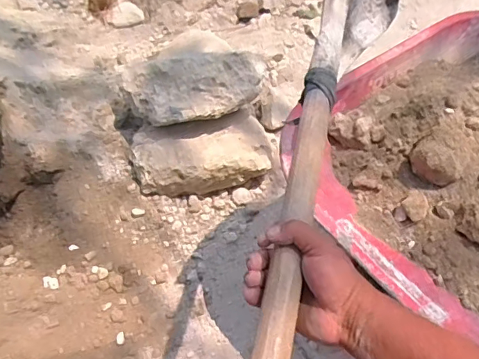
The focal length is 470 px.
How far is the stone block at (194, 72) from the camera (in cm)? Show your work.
Endpoints: (131, 112), (264, 62)
Physical size: about 39.0 cm
Size in pixels = sqrt((264 - 131)^2 + (112 - 62)^2) = 142 px
Depth = focal length * physical size / size in pixels = 470 * 39.0 / 142 = 129.1 cm
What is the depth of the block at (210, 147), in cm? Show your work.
Endpoints: (133, 168), (270, 143)
Physical size: about 41.0 cm
Size in pixels = sqrt((270 - 133)^2 + (168 - 143)^2) = 139 px
Depth = focal length * physical size / size in pixels = 470 * 41.0 / 139 = 138.6 cm
